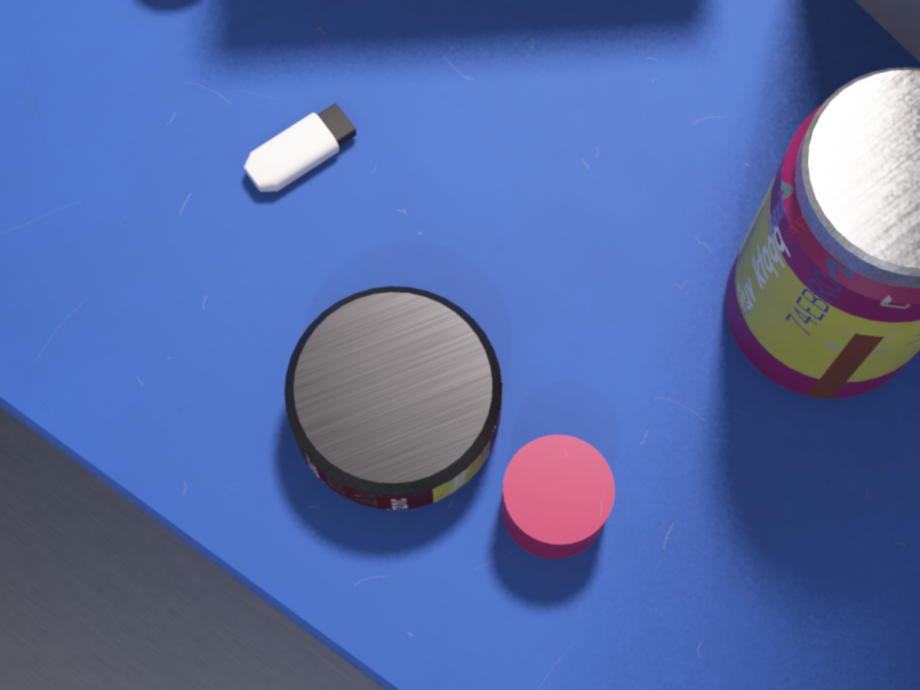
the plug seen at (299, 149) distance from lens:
26.1 inches
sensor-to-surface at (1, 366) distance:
25.4 inches
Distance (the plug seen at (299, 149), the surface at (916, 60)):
10.7 inches
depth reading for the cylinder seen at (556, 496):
23.5 inches
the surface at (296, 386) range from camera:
23.9 inches
